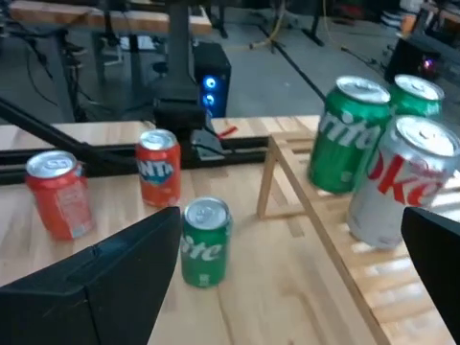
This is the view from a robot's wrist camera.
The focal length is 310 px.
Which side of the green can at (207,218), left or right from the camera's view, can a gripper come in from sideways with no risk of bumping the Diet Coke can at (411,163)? left
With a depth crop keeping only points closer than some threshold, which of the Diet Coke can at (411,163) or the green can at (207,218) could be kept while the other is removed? the Diet Coke can
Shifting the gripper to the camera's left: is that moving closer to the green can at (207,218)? yes
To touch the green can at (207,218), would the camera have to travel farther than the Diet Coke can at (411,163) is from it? yes
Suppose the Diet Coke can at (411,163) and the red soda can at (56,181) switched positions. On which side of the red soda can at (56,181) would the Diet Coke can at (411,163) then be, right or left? left
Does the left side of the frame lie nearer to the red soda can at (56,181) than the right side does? yes
